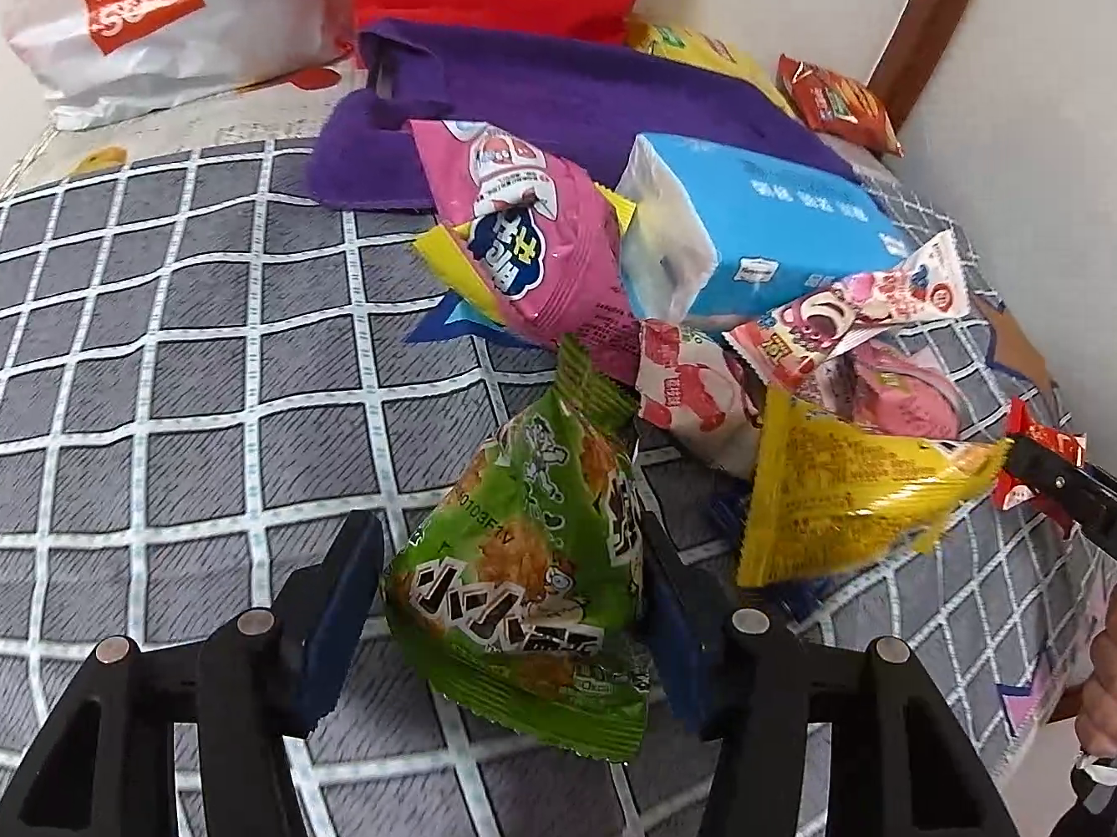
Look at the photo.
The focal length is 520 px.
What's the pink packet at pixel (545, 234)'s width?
I'd put it at 1.8 inches.

